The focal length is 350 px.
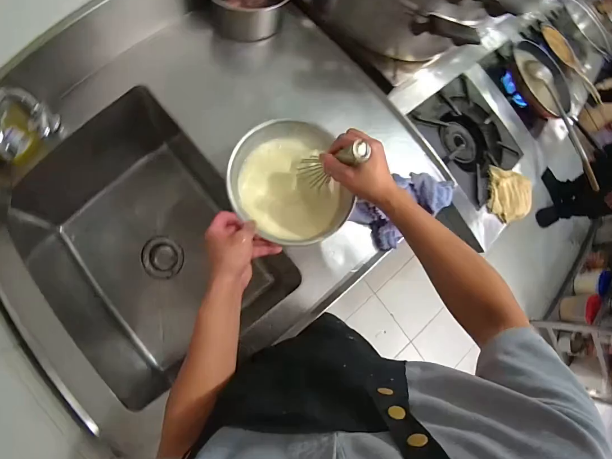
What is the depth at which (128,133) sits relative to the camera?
0.73 metres

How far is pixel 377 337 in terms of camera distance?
1498mm

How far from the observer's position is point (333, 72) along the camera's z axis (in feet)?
2.24

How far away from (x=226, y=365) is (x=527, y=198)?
88.5 centimetres

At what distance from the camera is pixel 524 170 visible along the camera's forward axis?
93.1cm

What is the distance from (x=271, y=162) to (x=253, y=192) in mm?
62

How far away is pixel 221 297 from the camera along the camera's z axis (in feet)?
1.42

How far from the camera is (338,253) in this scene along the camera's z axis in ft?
2.07

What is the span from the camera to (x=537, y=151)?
2.965ft

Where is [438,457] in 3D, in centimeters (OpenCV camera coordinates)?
(9.8, 15.5, 19.2)

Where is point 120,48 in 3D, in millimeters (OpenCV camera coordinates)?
(-374, -390, 584)

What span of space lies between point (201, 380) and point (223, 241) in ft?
0.61

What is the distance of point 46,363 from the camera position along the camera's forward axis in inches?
18.16

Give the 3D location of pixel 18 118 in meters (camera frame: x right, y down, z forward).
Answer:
(-0.501, -0.209, 0.438)

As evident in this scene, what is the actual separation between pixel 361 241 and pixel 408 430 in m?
0.43

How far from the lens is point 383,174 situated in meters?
0.47

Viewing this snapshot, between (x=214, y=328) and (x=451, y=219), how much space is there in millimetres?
622
